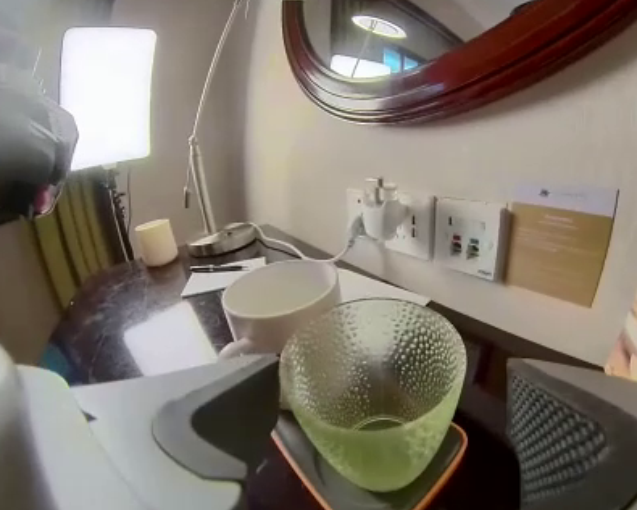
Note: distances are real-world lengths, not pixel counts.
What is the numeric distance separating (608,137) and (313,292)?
275 mm

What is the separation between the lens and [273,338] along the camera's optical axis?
0.14 meters

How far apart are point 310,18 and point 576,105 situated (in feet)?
1.82

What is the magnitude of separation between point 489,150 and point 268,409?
0.28 m

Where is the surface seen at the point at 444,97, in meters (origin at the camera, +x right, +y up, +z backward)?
(0.124, 0.170, -0.203)

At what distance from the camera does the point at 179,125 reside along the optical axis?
3.077ft

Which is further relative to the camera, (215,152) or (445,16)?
(215,152)

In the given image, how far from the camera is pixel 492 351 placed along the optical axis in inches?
7.85

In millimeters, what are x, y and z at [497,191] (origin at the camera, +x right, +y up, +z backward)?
(181, 66, -199)

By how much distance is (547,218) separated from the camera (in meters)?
0.16

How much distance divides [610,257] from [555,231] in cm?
5.8

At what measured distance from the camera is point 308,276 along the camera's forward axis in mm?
195

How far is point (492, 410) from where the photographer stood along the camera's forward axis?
0.475 ft

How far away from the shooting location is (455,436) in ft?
0.40

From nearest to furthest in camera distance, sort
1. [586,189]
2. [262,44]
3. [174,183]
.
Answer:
[586,189] < [262,44] < [174,183]

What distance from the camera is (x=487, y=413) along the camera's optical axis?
0.14 meters

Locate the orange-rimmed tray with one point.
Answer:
(300, 467)

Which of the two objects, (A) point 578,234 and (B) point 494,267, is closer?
(A) point 578,234

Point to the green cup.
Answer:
[370,386]
